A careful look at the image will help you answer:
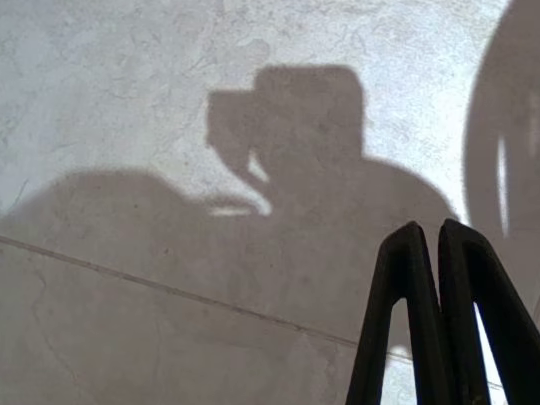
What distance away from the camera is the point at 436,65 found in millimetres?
298

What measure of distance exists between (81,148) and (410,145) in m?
0.160

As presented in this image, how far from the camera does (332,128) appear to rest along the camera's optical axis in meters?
0.310

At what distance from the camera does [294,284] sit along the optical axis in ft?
1.045

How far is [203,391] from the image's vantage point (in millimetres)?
333

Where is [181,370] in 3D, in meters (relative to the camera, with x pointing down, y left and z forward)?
(0.086, 0.045, 0.335)

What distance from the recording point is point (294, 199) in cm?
31.6

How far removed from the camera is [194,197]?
1.074ft

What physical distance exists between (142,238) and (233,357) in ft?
0.244

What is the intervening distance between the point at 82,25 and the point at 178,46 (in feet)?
0.155

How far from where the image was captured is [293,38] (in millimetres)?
312

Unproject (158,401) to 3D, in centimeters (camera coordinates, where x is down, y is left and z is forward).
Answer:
(10.3, 5.7, 33.9)

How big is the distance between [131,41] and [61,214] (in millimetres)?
92

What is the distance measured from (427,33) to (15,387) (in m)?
0.276

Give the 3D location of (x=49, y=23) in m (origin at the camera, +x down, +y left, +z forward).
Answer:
(-0.083, 0.102, 0.338)

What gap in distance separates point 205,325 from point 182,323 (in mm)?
12

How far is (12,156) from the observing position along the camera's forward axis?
1.139ft

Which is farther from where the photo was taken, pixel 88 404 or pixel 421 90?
pixel 88 404

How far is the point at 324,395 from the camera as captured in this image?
0.318m
